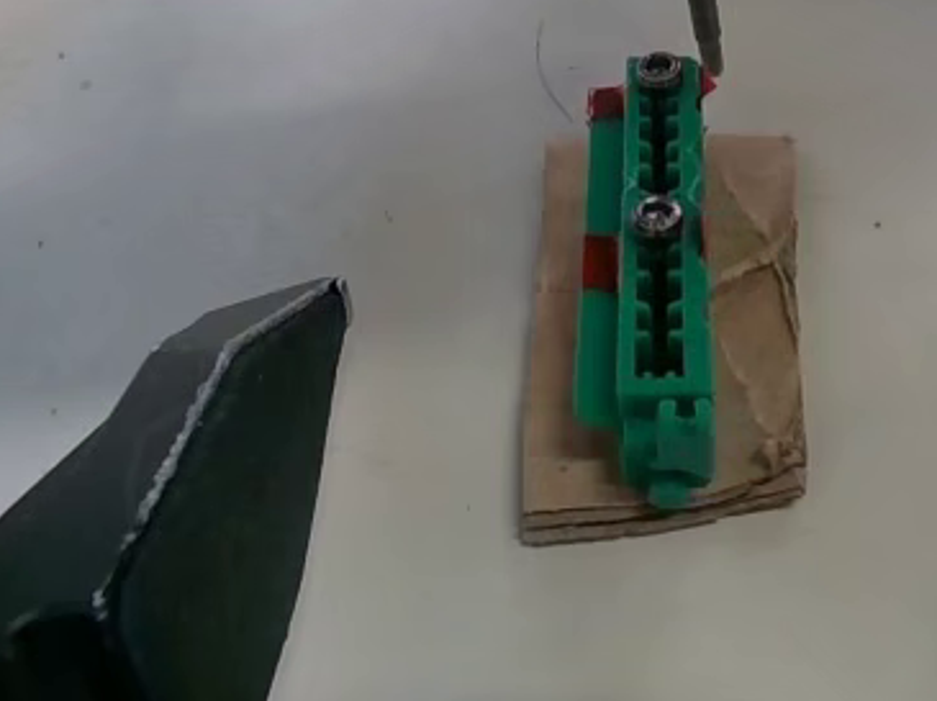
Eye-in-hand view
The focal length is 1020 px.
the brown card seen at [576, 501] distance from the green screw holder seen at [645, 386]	1.4 cm
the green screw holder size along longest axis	4.6 cm
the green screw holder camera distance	9.1 cm
